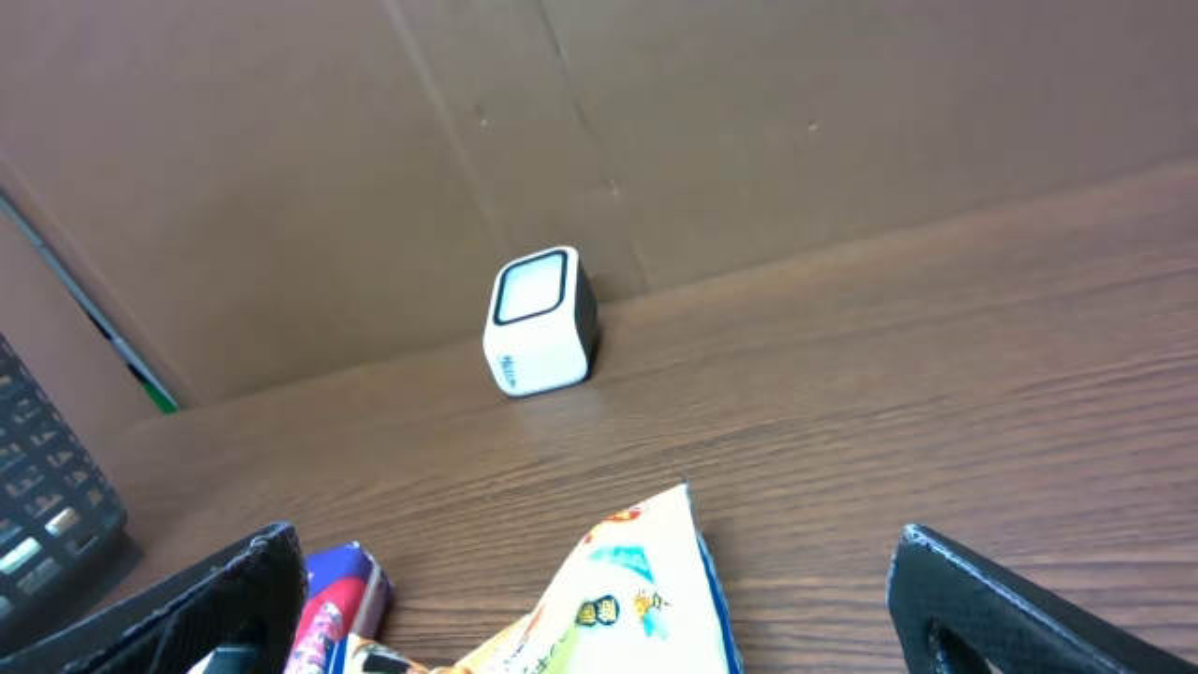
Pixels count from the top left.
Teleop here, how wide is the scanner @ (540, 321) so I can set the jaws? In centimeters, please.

10.8 cm

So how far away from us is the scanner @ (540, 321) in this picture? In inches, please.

20.8 in

